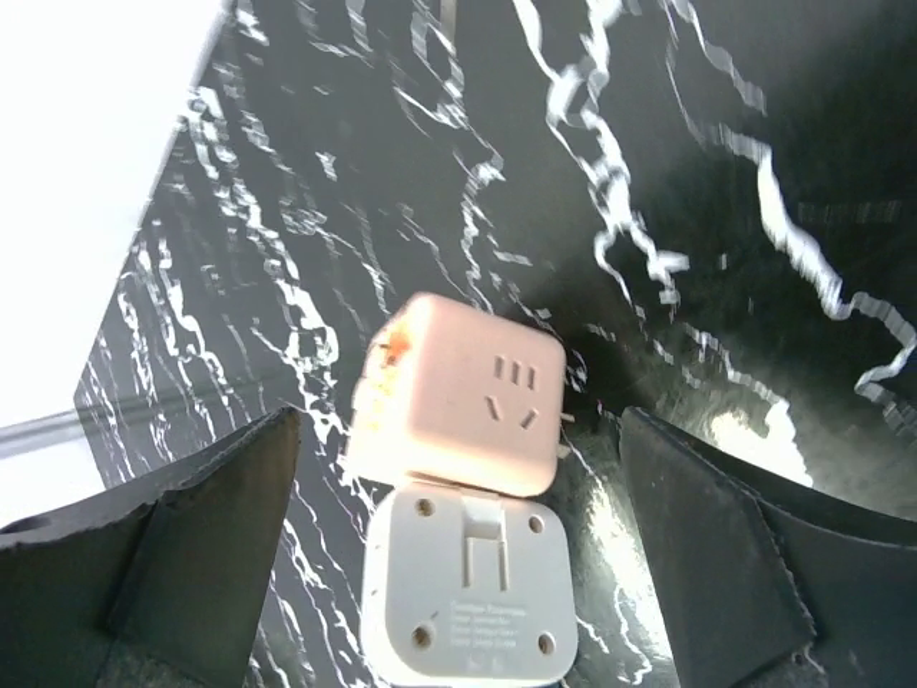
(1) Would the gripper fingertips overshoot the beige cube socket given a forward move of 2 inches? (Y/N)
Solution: Y.
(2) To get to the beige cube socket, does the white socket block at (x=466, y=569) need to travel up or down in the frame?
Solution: Up.
